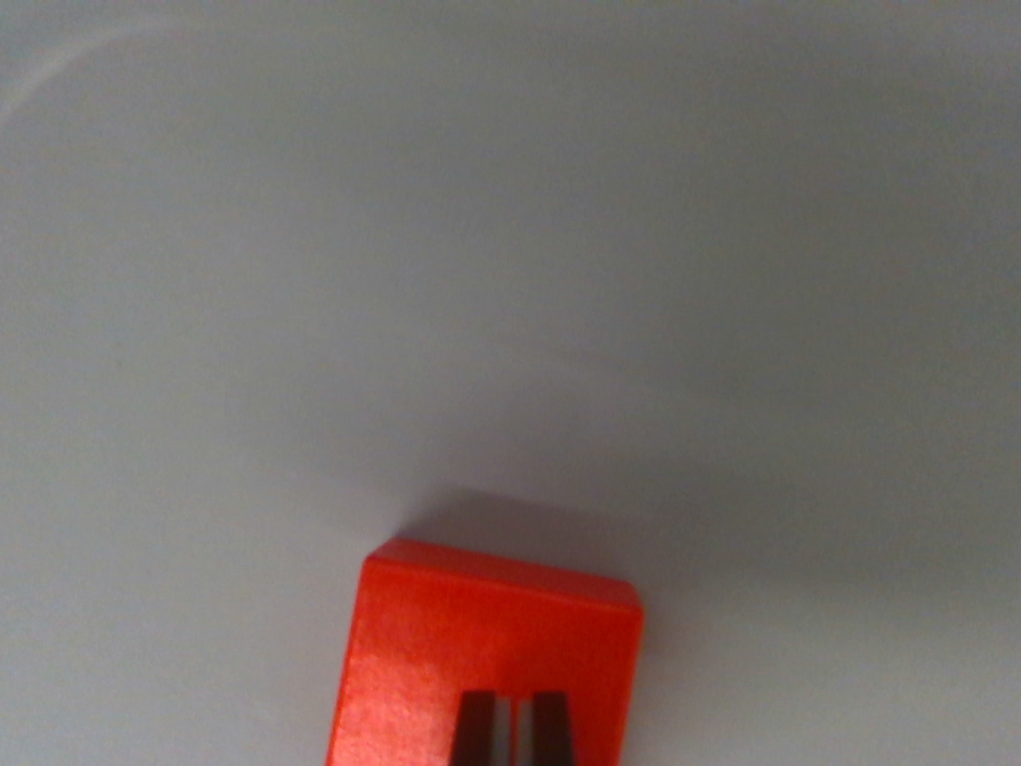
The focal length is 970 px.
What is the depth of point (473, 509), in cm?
17.0
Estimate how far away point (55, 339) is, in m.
0.175
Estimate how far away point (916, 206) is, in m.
0.166
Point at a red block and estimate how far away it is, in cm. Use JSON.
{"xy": [452, 621], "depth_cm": 14.8}
